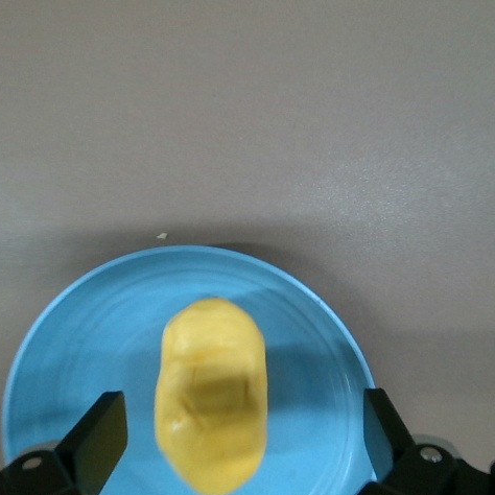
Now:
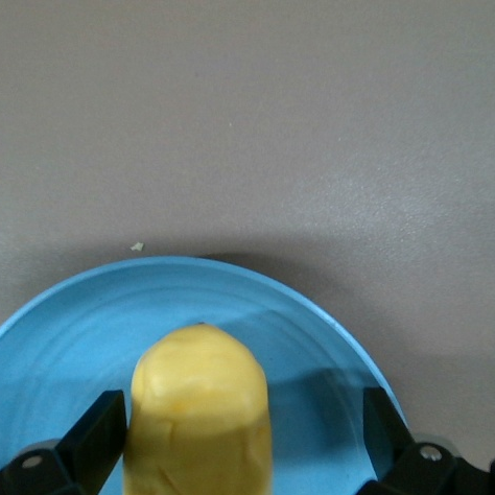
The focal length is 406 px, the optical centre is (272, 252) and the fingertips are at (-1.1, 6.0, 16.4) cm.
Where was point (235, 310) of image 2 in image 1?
[241, 288]
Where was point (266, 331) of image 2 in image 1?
[266, 306]
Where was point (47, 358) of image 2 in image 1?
[88, 325]
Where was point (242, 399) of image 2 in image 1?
[246, 353]
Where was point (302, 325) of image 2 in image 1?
[294, 302]
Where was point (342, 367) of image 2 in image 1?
[326, 337]
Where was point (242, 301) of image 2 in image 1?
[247, 281]
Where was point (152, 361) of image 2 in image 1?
[179, 323]
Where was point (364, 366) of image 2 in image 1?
[343, 336]
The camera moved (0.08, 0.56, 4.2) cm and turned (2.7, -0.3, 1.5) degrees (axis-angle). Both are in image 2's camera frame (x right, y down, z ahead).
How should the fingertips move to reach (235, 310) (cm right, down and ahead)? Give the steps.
Same point in image 1: (241, 288)
Lens distortion: small
Corrected for the turn = (241, 288) rotated by (-2.7, 0.3, -1.5) degrees = (244, 308)
Disparity in x = 244 - 235 = 9 px, too small to triangulate
Estimated depth ~ 17.2 cm
Right of the camera = (x - centre x) * depth / focal length = (235 - 272) * 17.2 / 406 = -1.6 cm
Down from the camera = (y - centre y) * depth / focal length = (310 - 252) * 17.2 / 406 = 2.5 cm
From the fingertips = (right, down, depth) - fingertips = (-1.6, 2.5, 17.2) - (-1.1, 6.0, 16.4) = (-0.5, -3.5, 0.8) cm
Is that point where the fingertips would close? no
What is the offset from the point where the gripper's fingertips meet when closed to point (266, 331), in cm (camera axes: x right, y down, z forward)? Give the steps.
Same point in image 1: (266, 306)
Lens distortion: small
Corrected for the turn = (266, 306) rotated by (-2.7, 0.3, -1.5) degrees = (270, 326)
Disparity in y = 326 - 331 = -5 px, too small to triangulate
Estimated depth ~ 17.2 cm
Right of the camera = (x - centre x) * depth / focal length = (266 - 272) * 17.2 / 406 = -0.3 cm
Down from the camera = (y - centre y) * depth / focal length = (331 - 252) * 17.2 / 406 = 3.3 cm
From the fingertips = (right, down, depth) - fingertips = (-0.3, 3.3, 17.2) - (-1.1, 6.0, 16.4) = (0.8, -2.7, 0.8) cm
Is that point where the fingertips would close? no
